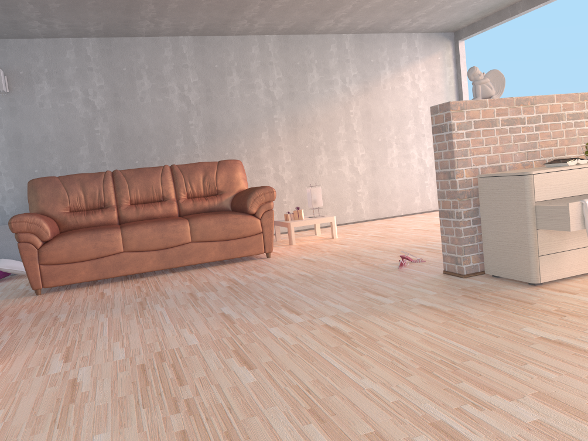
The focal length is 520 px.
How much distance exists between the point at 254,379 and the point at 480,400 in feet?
2.59

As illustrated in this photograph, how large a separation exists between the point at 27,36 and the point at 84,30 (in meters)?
0.58

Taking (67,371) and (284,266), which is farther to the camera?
(284,266)

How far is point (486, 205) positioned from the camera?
119 inches

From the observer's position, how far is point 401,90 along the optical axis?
23.2 ft

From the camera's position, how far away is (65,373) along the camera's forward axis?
7.19 ft

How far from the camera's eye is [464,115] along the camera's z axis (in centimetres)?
308

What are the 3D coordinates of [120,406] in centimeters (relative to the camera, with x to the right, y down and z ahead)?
(-60, 64, 180)

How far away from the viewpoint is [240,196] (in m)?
4.99

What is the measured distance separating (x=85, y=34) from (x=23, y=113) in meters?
1.08

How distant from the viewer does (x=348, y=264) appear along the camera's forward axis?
157 inches

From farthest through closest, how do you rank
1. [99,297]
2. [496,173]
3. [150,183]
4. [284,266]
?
[150,183], [284,266], [99,297], [496,173]

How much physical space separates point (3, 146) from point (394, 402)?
5.34 meters

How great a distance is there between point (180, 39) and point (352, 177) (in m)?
2.73

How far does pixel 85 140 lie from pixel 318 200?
2.67 m

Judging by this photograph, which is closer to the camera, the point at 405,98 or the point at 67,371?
the point at 67,371

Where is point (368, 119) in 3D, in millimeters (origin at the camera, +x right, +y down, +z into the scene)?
(995, -1350, 6921)

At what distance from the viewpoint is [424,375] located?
5.82ft

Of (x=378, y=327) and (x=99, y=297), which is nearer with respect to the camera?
(x=378, y=327)

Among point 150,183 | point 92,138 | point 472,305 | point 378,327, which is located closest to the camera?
point 378,327

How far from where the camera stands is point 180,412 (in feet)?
5.56

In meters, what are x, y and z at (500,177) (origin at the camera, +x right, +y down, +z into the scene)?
(1.15, -0.24, 2.88)

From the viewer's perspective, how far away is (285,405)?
5.45ft
